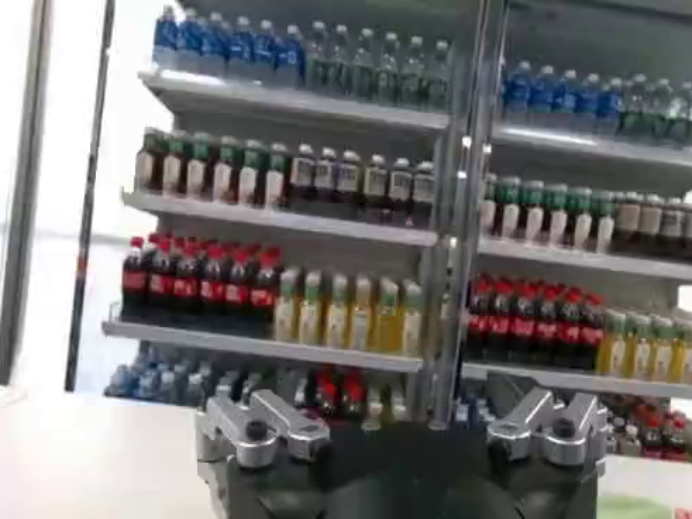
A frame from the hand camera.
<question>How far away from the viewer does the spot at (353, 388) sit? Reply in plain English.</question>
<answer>1.35 m.</answer>
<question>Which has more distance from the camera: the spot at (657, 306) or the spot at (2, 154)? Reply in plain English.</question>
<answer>That's the spot at (2, 154).</answer>
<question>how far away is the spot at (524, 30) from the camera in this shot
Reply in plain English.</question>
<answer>Roughly 1.47 m.</answer>
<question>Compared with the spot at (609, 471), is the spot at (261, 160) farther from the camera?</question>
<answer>Yep</answer>
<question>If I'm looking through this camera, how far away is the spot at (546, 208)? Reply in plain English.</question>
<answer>1.38 m or so.</answer>
